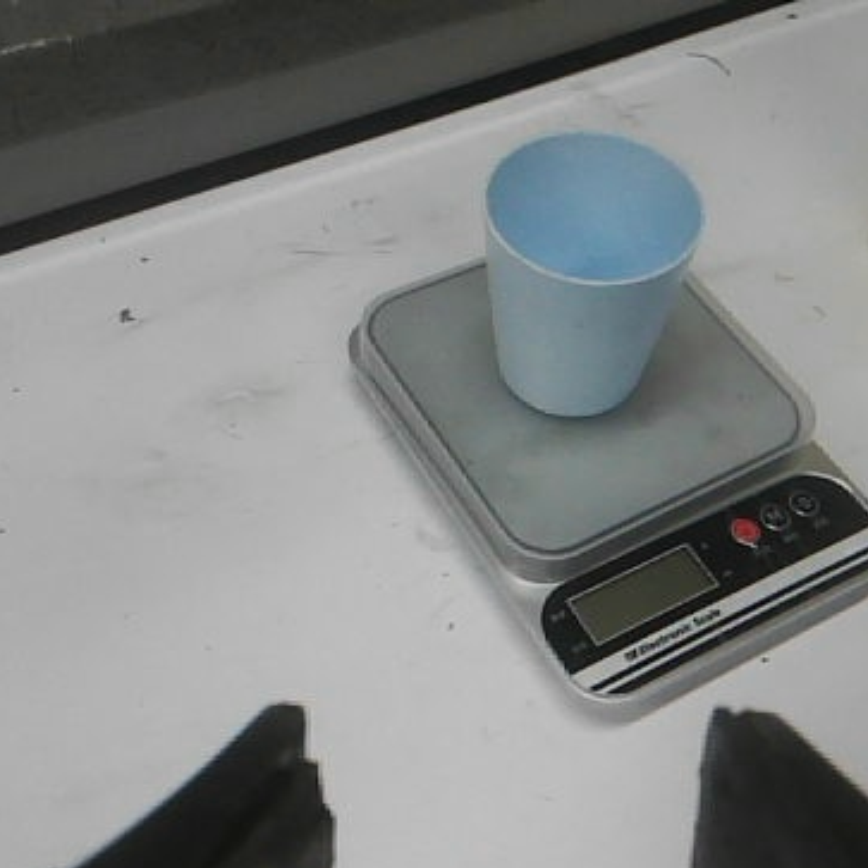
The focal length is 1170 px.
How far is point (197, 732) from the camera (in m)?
0.403
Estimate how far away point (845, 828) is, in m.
0.092
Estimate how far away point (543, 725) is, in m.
0.414
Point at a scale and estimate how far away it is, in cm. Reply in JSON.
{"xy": [665, 536], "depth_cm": 43.7}
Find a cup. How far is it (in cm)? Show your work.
Position in the image: (591, 216)
Opposite edges: (594, 135), (594, 414)
Size in pixels = 414 − 135 = 279 px
Real size ≈ 9.9 cm
Distance = focal length × real size ÷ size in pixels = 1170 × 9.9 ÷ 279 = 41.5 cm
